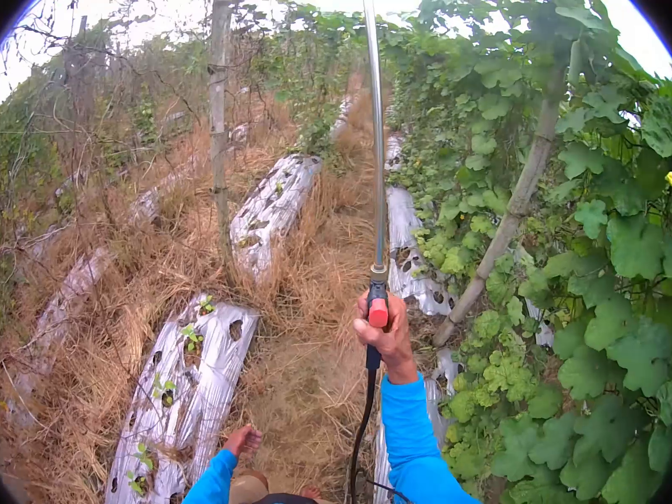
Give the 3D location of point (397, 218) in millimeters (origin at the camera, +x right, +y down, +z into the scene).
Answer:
(637, -344, 2597)

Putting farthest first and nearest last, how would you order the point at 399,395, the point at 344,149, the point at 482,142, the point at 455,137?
the point at 344,149
the point at 455,137
the point at 482,142
the point at 399,395

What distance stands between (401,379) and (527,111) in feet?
4.87

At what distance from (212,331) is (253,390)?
42.1 cm

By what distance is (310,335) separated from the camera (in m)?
1.61

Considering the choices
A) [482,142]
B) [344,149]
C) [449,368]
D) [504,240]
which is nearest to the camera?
[504,240]

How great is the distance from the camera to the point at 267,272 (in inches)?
68.11

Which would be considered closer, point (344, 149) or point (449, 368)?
point (449, 368)

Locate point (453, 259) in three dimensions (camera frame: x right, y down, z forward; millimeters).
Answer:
(713, 39, 1455)

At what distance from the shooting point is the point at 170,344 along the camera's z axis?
1.24 meters

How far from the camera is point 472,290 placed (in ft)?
4.34

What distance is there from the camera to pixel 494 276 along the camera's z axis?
1138mm

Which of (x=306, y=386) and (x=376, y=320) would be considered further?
(x=306, y=386)

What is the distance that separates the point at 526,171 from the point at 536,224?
2481 millimetres

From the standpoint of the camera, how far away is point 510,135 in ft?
3.58

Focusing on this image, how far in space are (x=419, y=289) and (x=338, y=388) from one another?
3.131ft

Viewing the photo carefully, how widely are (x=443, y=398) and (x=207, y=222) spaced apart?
7.618 feet

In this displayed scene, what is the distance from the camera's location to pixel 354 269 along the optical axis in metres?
2.13

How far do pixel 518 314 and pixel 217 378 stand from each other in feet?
5.45

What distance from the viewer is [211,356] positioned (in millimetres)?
1243

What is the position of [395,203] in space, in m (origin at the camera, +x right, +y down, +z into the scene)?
(0.668, -0.549, 2.824)

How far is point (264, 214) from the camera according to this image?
2338 mm

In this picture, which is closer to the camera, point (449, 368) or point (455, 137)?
point (449, 368)
